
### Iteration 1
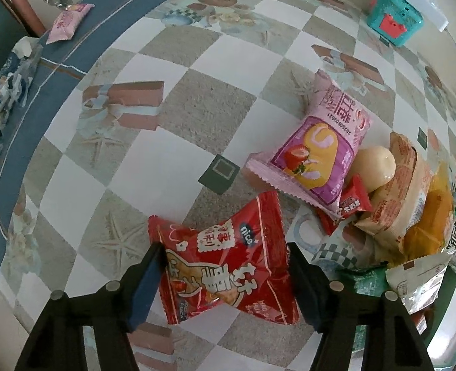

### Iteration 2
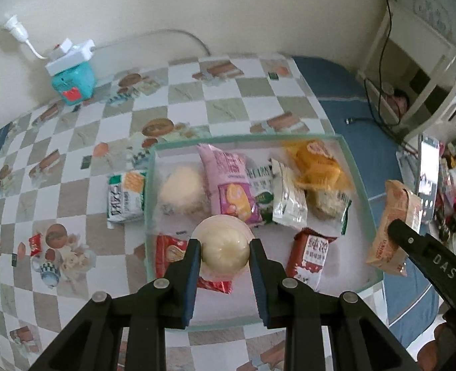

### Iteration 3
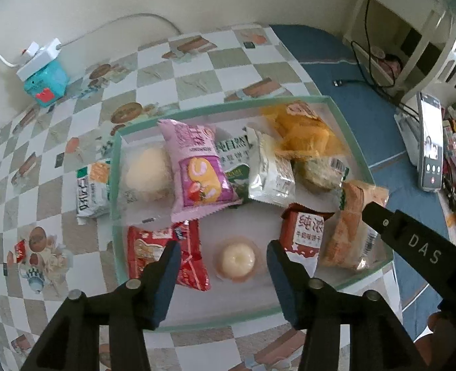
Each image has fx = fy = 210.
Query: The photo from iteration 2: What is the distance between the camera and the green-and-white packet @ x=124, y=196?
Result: ~233 mm
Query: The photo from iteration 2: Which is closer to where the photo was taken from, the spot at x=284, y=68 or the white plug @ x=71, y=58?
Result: the white plug @ x=71, y=58
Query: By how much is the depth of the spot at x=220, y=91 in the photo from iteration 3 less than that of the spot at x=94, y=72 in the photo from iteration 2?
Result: 74 mm
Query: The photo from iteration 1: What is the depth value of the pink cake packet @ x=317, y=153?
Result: ~109 mm
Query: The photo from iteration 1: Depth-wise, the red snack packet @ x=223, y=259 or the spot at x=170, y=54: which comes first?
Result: the red snack packet @ x=223, y=259
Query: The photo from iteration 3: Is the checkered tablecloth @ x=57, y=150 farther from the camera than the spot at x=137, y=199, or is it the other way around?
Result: the checkered tablecloth @ x=57, y=150
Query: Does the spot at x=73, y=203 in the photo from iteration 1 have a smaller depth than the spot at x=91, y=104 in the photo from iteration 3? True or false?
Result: true
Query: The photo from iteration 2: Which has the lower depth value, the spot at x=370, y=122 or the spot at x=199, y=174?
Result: the spot at x=199, y=174
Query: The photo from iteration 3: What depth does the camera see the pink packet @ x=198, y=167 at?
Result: ~170 mm
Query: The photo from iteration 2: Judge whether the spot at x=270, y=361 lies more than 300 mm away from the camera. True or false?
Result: false
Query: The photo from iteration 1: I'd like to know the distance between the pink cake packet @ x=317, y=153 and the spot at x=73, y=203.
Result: ~186 mm
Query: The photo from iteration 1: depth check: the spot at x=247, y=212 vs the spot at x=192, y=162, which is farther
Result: the spot at x=192, y=162
